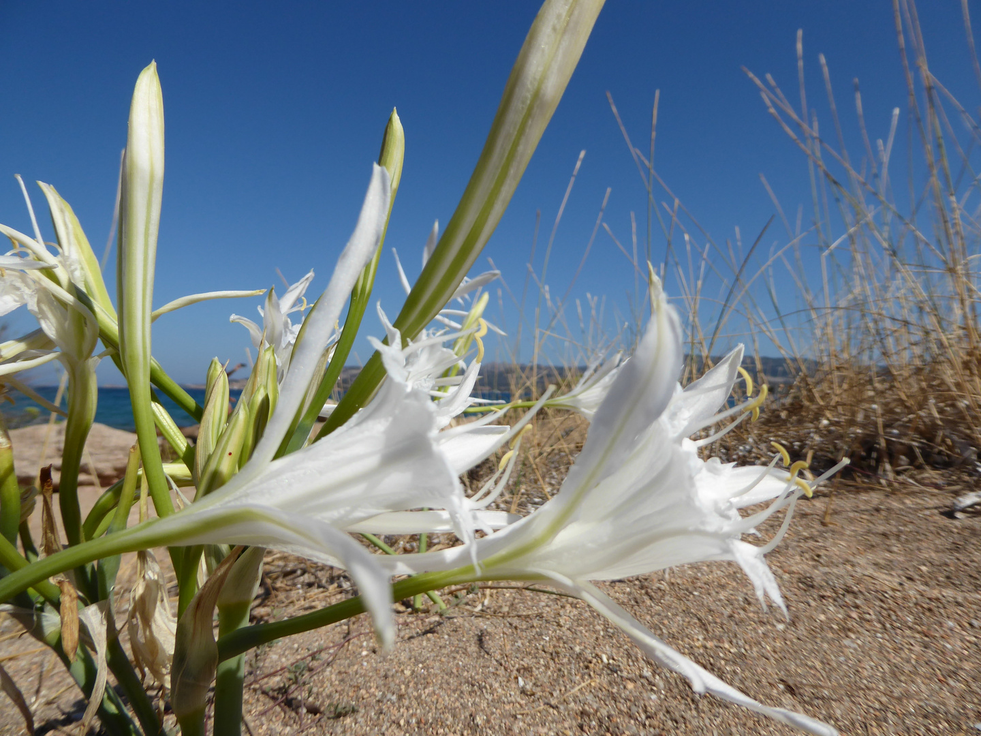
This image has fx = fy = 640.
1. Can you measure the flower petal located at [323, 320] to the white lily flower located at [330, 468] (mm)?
26 mm
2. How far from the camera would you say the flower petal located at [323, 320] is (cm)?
11.4 cm
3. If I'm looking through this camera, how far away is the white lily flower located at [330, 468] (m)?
0.114 m
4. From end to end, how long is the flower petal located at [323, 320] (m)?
0.059 m
